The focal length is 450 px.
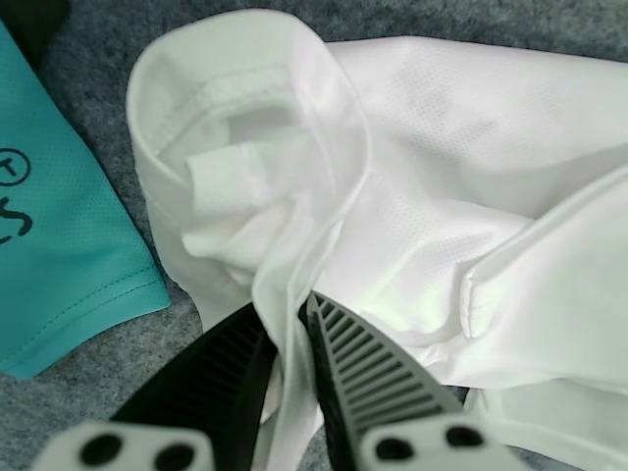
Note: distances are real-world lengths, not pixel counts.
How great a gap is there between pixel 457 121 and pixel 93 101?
4.90 inches

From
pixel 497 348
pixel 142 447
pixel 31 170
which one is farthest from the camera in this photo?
pixel 497 348

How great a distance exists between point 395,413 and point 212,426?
0.037 metres

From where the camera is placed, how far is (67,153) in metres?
0.139

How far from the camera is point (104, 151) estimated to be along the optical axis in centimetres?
15.4

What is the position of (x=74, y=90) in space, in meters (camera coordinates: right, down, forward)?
(-0.075, -0.046, 0.146)

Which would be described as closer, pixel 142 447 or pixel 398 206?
pixel 142 447

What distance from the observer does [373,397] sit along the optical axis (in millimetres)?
96

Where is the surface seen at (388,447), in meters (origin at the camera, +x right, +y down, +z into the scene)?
(0.015, 0.039, 0.082)

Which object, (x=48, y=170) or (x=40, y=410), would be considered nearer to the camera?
(x=48, y=170)

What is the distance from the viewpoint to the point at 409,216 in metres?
0.166

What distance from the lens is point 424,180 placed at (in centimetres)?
16.8

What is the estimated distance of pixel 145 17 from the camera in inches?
5.43

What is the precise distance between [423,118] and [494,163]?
0.033 metres

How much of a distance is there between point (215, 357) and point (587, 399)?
0.179m

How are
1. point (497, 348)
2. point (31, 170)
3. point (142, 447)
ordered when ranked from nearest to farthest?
point (142, 447) → point (31, 170) → point (497, 348)

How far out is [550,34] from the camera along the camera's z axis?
0.477 ft

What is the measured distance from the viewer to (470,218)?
6.66 inches

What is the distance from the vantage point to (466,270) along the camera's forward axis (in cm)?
17.6

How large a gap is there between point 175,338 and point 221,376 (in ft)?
0.297

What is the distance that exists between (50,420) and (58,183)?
0.129m

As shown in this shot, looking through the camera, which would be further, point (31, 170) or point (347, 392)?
point (31, 170)

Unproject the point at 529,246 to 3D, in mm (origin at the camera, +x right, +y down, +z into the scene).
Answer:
(87, 6, 174)
